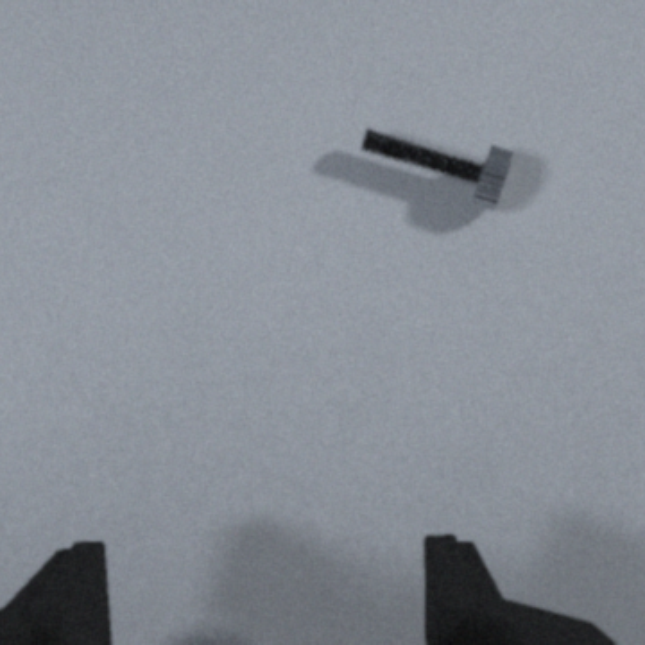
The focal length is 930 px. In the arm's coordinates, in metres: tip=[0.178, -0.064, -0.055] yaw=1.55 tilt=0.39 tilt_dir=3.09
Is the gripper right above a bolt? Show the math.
Bolt: pixel (447, 165)
Where the gripper would land: (279, 579)
Gap right in the picture ~ 0.040 m
Gap up in the picture ~ 0.092 m
Picture right, in the arm's axes = (cos(yaw), sin(yaw)) = (cos(1.55), sin(1.55)) = (0.021, 1.000)
Picture up, in the arm's axes = (-sin(yaw), cos(yaw)) = (-1.000, 0.021)
Move = gap right * picture right + gap up * picture up = 0.040 * (0.021, 1.000) + 0.092 * (-1.000, 0.021) = (-0.091, 0.042) m
Goal = tip + move = (0.178, -0.064) + (-0.091, 0.042) = (0.087, -0.022) m
Distance to move = sqrt((-0.091)**2 + 0.042**2) = 0.100 m
Lined up (within 0.02 m)? 0.100 >= 0.02, so no
